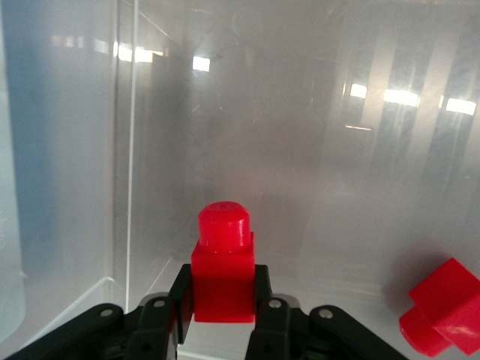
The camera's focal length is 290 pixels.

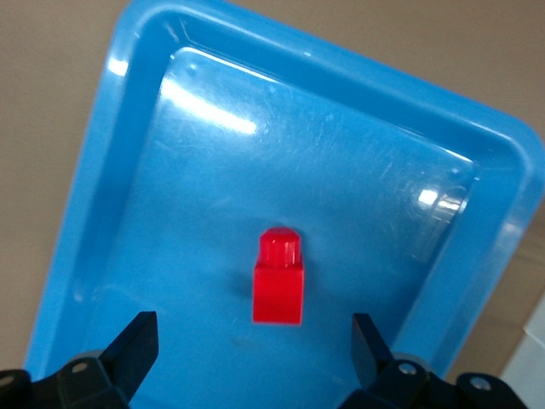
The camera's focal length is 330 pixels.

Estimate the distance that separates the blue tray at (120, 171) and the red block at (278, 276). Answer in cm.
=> 12.3 cm
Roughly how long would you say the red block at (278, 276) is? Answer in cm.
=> 6.2 cm
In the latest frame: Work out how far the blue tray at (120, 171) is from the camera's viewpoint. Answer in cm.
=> 21.4 cm
